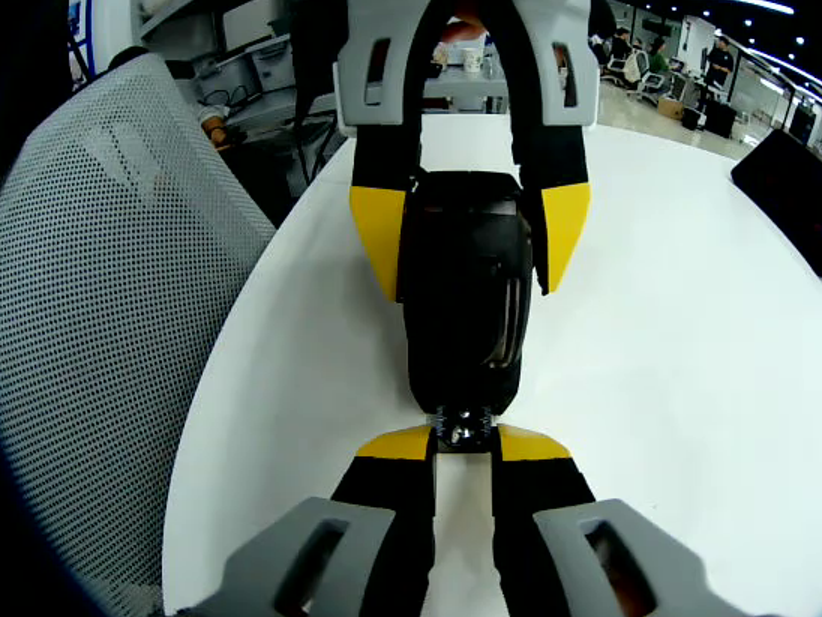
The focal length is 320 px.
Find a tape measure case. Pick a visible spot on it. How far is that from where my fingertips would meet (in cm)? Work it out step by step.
Where the fingertips would meet: at (463, 424), depth: about 12.5 cm
Tape measure case: at (468, 284), depth: about 9.6 cm
Forward = object depth - fingertip depth = 9.6 - 12.5 = -2.9 cm
Right of the fingertips: about 0.0 cm
Down from the fingertips: about -6.0 cm
Straight-line distance = sqrt(forward^2 + right^2 + down^2) = sqrt((-2.9)^2 + 0.0^2 + (-6.0)^2) = 6.7 cm
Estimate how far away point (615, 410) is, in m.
0.132
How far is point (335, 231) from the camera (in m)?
0.229
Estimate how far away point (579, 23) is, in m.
0.082
